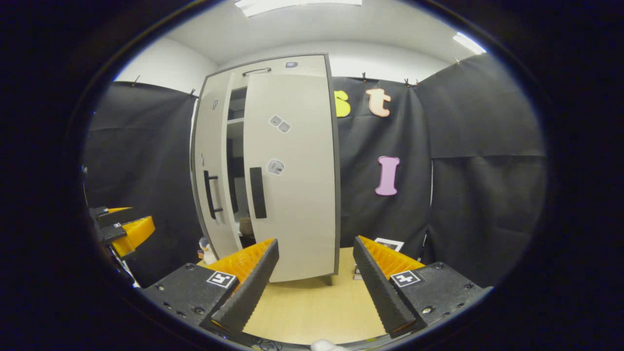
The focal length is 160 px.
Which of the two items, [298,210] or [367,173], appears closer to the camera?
[298,210]

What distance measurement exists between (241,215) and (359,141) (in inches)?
35.14

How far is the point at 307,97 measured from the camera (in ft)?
1.360

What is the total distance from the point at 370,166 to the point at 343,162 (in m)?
0.193

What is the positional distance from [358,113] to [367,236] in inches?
40.35

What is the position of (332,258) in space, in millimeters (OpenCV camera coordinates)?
(73, 339, 511)

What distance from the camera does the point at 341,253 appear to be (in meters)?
0.877

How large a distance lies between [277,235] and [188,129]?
120.9 centimetres

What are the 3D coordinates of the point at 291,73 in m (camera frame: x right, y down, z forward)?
(-0.077, -0.440, 0.444)

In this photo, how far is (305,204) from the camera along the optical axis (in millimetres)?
450

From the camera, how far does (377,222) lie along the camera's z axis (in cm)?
102.5

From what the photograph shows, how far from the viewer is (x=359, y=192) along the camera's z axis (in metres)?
1.034

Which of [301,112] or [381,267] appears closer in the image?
[381,267]

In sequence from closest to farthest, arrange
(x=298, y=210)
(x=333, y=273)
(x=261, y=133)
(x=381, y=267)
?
1. (x=381, y=267)
2. (x=261, y=133)
3. (x=298, y=210)
4. (x=333, y=273)

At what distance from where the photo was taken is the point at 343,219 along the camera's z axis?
105.4 cm

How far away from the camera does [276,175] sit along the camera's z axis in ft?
1.343

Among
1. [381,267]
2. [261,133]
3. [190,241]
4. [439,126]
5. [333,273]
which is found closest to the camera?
[381,267]

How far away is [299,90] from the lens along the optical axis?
0.403 meters

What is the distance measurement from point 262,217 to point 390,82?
1.378m

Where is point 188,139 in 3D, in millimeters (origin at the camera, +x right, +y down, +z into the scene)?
(-1002, -360, 924)

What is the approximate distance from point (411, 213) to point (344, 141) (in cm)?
79.2

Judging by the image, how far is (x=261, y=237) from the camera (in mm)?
410
